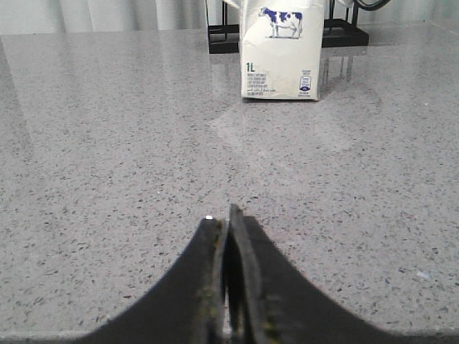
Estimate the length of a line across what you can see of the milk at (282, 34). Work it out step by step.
Physical size: about 7.2 cm
Edge pixels: (240, 34), (322, 34)
Size in pixels = 322 - 240 = 82 px
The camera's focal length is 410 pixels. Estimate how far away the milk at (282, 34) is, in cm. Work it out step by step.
Distance from the camera = focal length * physical size / size in pixels = 410 * 7.2 / 82 = 36.0 cm
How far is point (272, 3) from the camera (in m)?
0.355
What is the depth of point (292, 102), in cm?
39.7
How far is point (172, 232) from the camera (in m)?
0.228
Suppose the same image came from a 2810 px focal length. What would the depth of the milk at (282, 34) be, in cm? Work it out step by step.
Distance from the camera = focal length * physical size / size in pixels = 2810 * 7.2 / 82 = 246.7 cm
